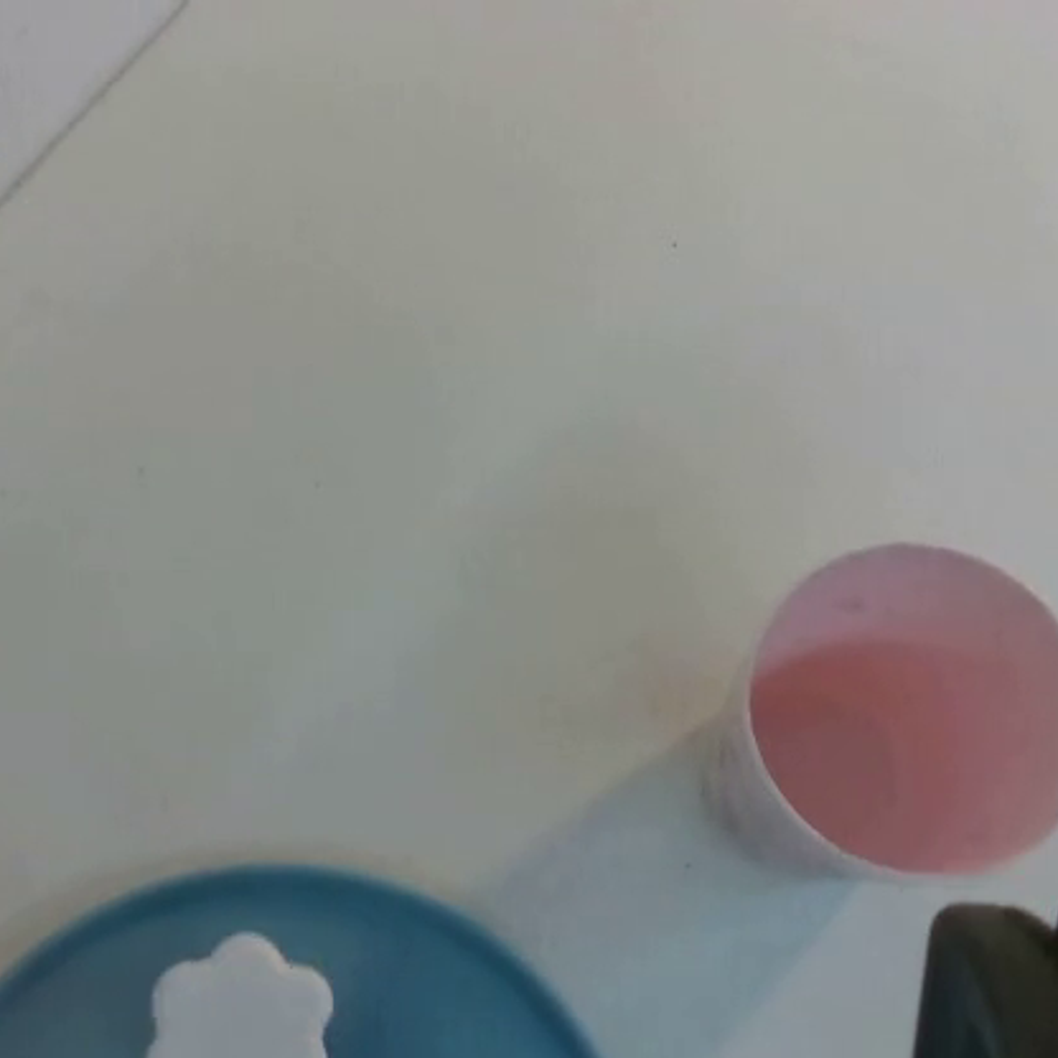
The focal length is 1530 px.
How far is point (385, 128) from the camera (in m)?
0.482
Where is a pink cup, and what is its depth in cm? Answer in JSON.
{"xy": [919, 715], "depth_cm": 41.0}
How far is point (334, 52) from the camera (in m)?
0.489
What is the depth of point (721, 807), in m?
0.413
